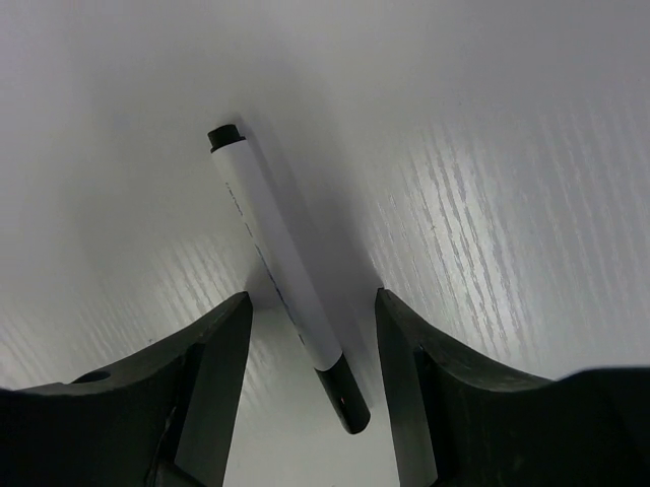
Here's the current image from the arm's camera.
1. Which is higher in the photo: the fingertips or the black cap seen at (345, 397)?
the fingertips
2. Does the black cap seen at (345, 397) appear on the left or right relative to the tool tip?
right
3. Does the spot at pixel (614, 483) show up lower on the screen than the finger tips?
yes
